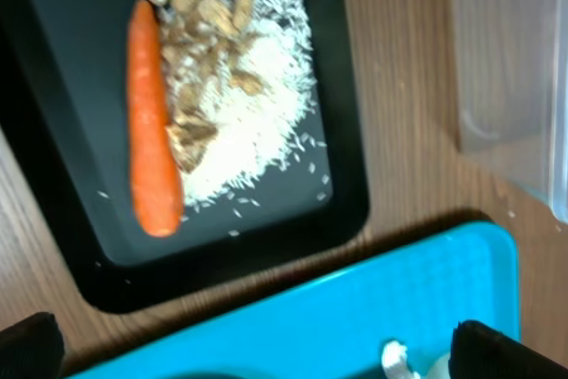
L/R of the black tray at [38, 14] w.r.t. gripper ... Left
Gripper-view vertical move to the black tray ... Up
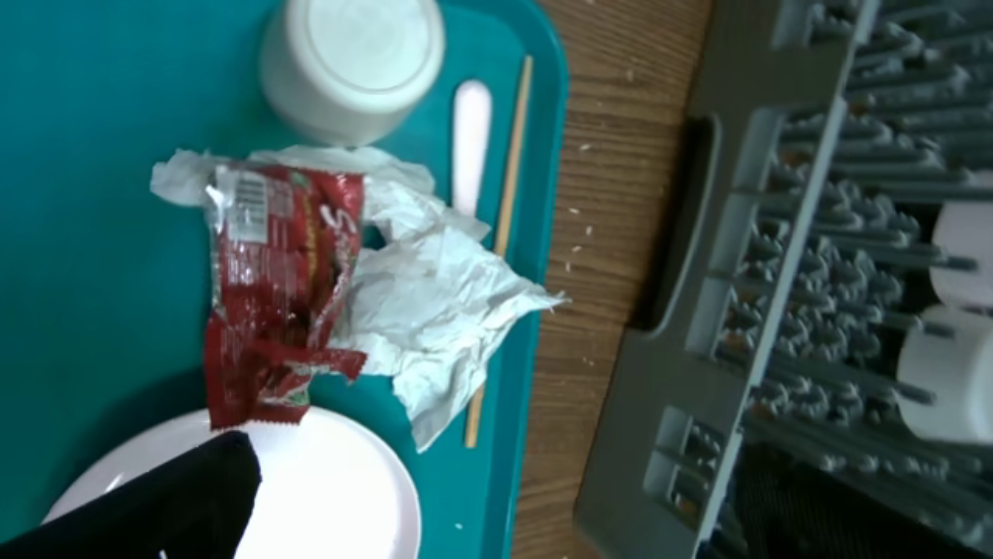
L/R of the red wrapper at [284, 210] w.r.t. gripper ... Left
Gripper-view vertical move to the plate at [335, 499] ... Down
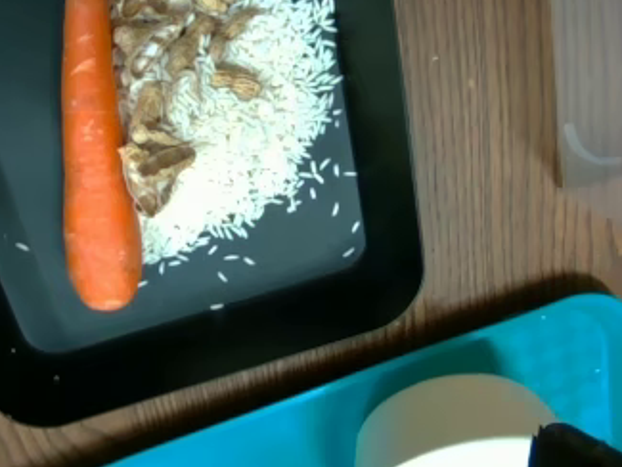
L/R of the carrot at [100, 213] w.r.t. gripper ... Left
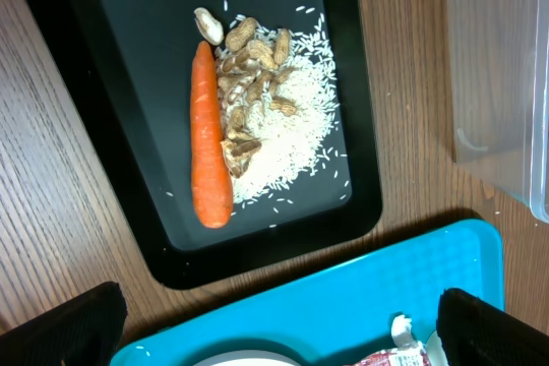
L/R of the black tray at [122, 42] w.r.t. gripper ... Left
